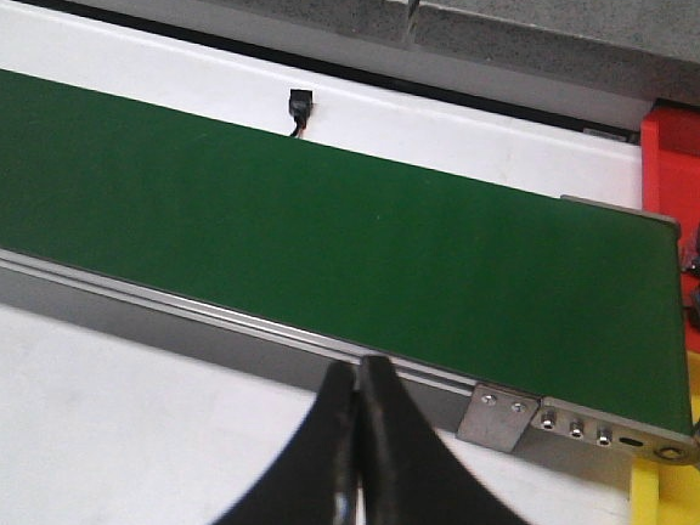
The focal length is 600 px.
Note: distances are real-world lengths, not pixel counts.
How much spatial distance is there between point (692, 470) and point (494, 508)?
1.171 ft

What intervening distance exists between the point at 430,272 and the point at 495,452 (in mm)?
114

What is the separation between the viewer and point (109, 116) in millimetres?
430

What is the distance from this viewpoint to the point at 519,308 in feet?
1.12

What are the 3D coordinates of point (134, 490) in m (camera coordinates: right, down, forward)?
(-0.121, 0.127, 0.343)

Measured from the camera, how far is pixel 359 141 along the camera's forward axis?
0.53m

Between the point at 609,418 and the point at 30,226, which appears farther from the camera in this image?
the point at 30,226

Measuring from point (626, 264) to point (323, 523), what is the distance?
347mm

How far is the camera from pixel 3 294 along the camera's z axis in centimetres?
40.1

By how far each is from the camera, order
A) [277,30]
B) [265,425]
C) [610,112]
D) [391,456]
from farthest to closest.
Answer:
1. [277,30]
2. [610,112]
3. [265,425]
4. [391,456]

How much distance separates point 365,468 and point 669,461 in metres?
0.28

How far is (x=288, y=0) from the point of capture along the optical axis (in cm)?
53.1

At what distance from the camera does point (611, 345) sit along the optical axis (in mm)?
330

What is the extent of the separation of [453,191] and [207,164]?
0.17 m

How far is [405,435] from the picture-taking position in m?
0.08

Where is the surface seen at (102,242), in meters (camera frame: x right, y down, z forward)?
(-0.147, -0.012, 0.359)

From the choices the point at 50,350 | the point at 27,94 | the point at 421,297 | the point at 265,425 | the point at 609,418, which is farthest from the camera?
the point at 27,94

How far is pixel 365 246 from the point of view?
1.202 feet

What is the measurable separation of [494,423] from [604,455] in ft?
0.26

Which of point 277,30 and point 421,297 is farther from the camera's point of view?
point 277,30

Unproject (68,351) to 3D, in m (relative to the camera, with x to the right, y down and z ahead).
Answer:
(-0.182, 0.057, 0.394)

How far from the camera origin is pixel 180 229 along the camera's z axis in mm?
368

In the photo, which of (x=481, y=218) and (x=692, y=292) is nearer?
(x=481, y=218)
